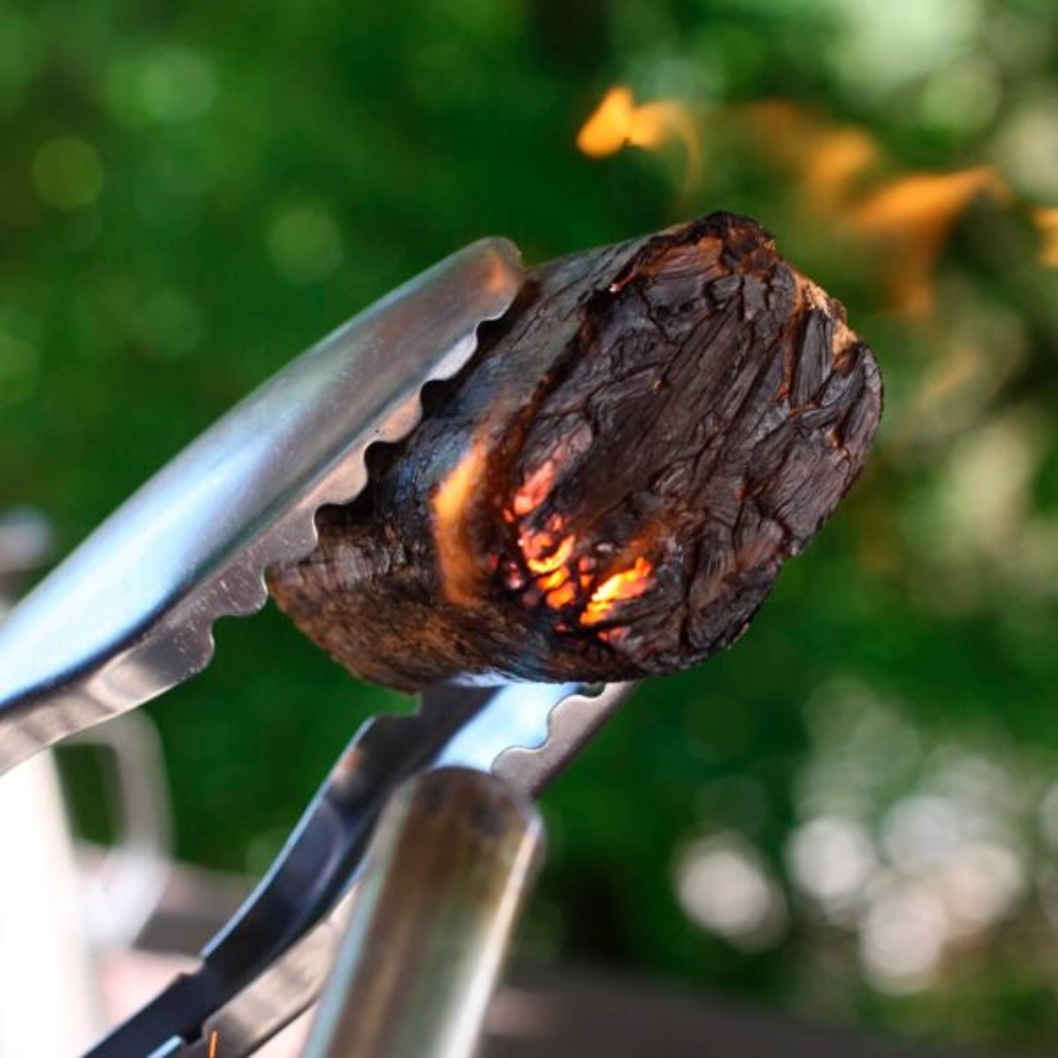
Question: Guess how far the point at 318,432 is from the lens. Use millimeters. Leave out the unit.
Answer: 322

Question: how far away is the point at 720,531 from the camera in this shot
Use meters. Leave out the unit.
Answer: 0.332

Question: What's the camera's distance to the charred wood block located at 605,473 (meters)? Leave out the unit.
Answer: 0.326

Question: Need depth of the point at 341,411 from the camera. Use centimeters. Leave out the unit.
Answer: 32.3

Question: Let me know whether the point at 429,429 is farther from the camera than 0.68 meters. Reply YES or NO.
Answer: NO

